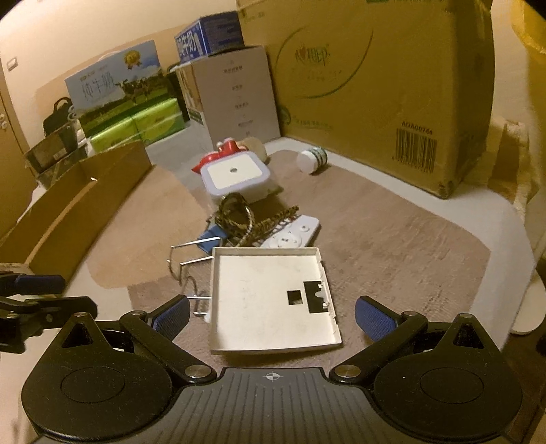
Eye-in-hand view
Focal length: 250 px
**Give me the range from the camera to the remote at (290, 235).**
23.7 cm

**Give me the range from the camera to the white tray at (273, 301).**
18.2 cm

**Give me the range from the camera to the spot at pixel (320, 127).**
36.2 cm

**Give me the range from the camera to the spot at pixel (281, 349).**
15.2 cm

**Give me the range from the camera to the spot at pixel (288, 253).**
21.2 cm

**Give me the range from the camera to the spot at pixel (289, 263).**
20.7 cm

